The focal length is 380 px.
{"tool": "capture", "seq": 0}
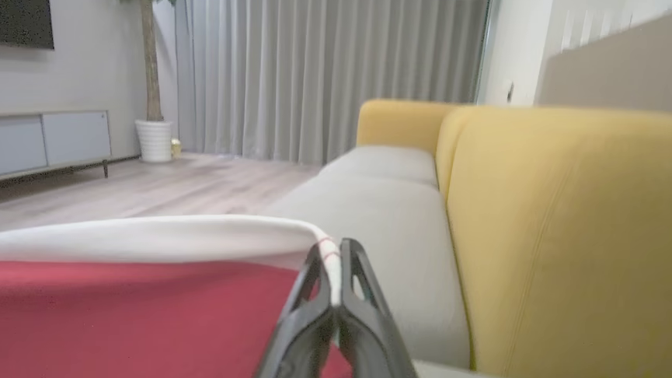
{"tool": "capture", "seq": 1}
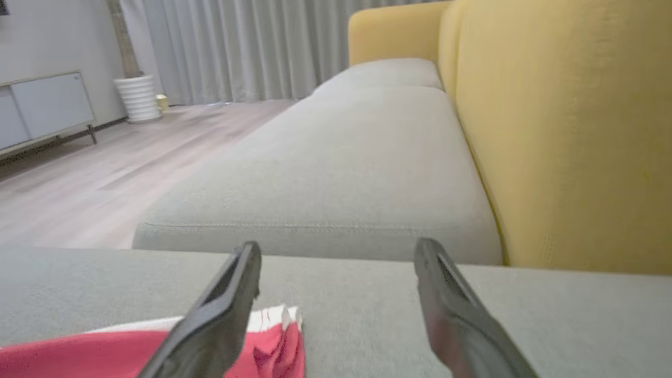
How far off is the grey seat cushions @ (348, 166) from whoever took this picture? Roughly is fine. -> 0.6 m
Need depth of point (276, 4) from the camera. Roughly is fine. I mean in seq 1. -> 3.6 m
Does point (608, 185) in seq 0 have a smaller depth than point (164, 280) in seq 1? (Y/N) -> N
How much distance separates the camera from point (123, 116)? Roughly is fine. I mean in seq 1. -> 3.4 m
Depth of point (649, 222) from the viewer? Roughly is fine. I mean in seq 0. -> 0.4 m
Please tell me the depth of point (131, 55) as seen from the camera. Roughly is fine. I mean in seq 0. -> 3.4 m
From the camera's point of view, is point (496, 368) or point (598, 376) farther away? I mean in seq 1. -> point (598, 376)
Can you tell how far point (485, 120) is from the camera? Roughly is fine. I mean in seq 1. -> 0.7 m
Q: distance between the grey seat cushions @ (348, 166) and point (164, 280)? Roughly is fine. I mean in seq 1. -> 0.4 m
